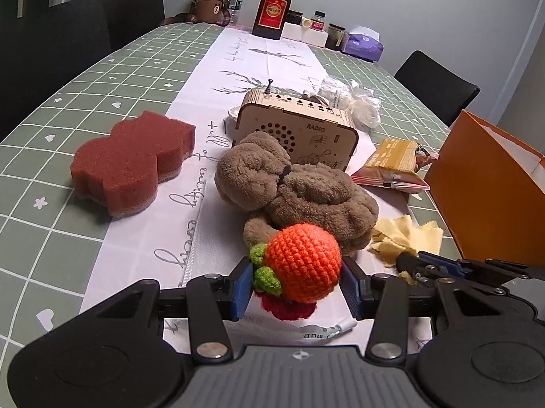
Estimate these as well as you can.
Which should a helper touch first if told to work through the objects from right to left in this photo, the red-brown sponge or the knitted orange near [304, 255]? the knitted orange
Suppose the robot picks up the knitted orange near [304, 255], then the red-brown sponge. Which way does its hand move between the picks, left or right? left
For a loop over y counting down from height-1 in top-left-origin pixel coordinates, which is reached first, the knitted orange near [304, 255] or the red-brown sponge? the knitted orange
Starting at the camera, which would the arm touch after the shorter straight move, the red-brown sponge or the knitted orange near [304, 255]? the knitted orange
